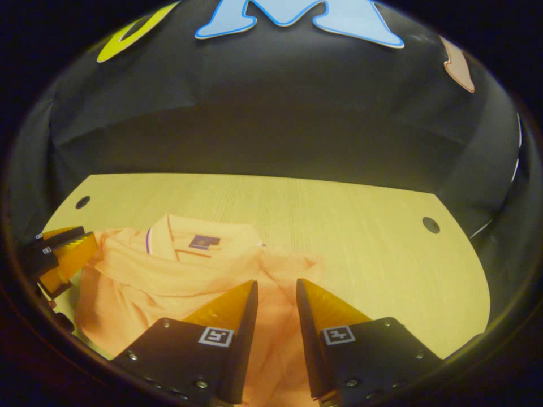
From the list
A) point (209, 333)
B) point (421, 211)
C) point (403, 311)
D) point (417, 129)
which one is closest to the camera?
point (209, 333)

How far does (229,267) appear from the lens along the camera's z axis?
8.09 inches

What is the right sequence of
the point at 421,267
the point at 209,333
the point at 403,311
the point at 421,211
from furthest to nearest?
the point at 421,211, the point at 421,267, the point at 403,311, the point at 209,333

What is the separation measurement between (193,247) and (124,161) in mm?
344

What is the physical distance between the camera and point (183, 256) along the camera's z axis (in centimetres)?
21.0

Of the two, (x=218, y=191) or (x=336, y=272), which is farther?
(x=218, y=191)

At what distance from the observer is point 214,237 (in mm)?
244

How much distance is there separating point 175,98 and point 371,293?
462mm

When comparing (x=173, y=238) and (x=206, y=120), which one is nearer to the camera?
(x=173, y=238)

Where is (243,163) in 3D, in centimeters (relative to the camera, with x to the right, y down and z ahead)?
(-5.6, -9.0, 35.0)

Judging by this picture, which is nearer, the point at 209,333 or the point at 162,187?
the point at 209,333

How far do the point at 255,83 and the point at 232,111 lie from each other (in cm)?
6.8

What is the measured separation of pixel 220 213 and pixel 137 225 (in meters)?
0.152

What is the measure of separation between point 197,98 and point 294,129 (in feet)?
0.604

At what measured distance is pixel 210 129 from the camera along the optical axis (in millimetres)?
292

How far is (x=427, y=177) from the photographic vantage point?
13.18 inches

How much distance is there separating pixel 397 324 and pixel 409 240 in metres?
0.266

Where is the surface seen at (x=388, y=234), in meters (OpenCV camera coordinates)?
(0.199, 0.059, 0.258)

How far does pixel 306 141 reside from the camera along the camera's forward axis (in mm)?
307

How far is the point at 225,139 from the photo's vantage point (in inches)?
12.16

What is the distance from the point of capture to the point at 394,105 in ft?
0.737

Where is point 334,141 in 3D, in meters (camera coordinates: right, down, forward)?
(0.114, -0.130, 0.302)

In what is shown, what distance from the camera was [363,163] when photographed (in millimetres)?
332
